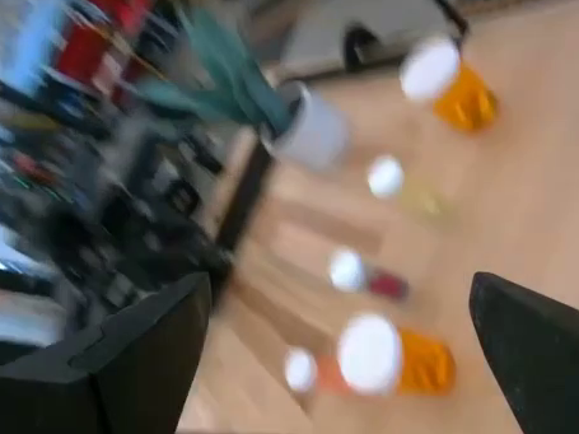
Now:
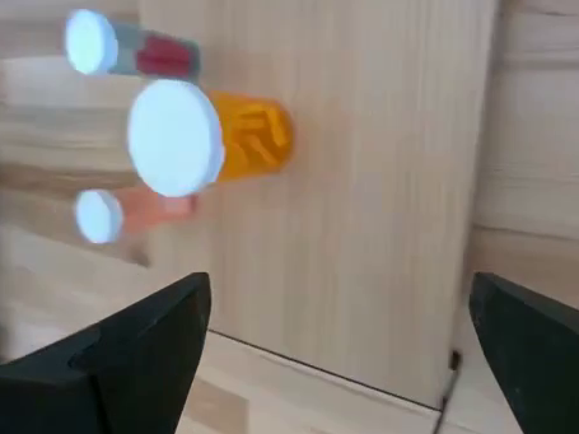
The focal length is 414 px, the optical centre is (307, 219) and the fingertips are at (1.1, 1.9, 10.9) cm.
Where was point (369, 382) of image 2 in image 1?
out of view
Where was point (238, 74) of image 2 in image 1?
[432, 313]
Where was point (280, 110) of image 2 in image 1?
[448, 356]
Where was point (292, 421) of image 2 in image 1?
out of view
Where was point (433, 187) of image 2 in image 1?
out of view
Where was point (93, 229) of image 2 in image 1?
[293, 376]
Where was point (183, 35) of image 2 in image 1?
[403, 272]
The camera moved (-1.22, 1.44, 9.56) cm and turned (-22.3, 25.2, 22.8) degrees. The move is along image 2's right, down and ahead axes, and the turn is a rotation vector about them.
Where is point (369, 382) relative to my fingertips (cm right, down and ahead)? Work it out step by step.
Same point in image 1: out of view, so can't triangulate
Estimated depth ~ 22.1 cm
Right of the camera = (x - centre x) * depth / focal length = (369 - 307) * 22.1 / 414 = 3.3 cm
Down from the camera = (y - centre y) * depth / focal length = (382 - 219) * 22.1 / 414 = 8.7 cm
From the fingertips = (right, down, depth) - fingertips = (3.3, 8.7, 22.1) - (1.1, 1.9, 10.9) = (2.2, 6.8, 11.2) cm
Between the fingers? no
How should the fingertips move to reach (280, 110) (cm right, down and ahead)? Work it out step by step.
Same point in image 1: (448, 356)
Lens distortion: small
Without the rotation = (448, 356) rotated by (22.3, -25.2, -22.8) degrees = (269, 164)
Shift in y = 164 - 110 = 54 px
Pixels from centre = 164 - 219 = -55 px
Depth = (focal length * move down - pixels from centre * move ahead) / shift = (414 * 1.44 - (-55) * 9.56) / 54 = (596.16 - (-525.8)) / 54 = 1121.96 / 54 = 20.8 cm
Right of the camera = (x - centre x) * depth / focal length = (280 - 307) * 20.8 / 414 = -1.4 cm
Down from the camera = (y - centre y) * depth / focal length = (110 - 219) * 20.8 / 414 = -5.5 cm
From the fingertips = (right, down, depth) - fingertips = (-1.4, -5.5, 20.8) - (1.1, 1.9, 10.9) = (-2.5, -7.4, 9.9) cm
Between the fingers? no
